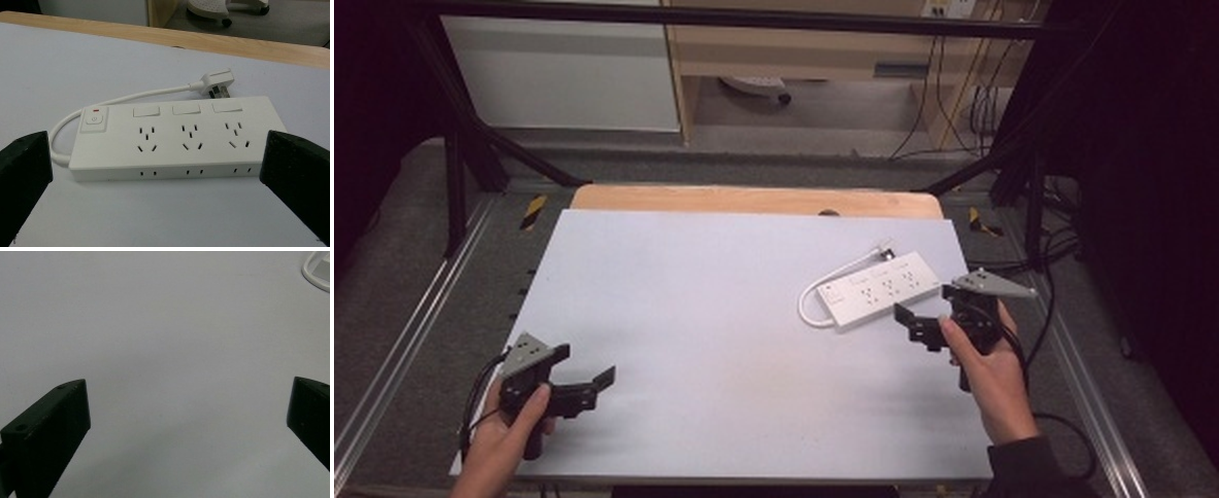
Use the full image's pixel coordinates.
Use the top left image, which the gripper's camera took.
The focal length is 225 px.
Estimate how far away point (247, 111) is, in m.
0.236
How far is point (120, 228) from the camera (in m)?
0.194
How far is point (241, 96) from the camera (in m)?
0.286
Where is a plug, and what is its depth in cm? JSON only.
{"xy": [218, 81], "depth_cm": 26.4}
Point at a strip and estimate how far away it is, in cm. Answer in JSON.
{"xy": [174, 139], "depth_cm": 22.2}
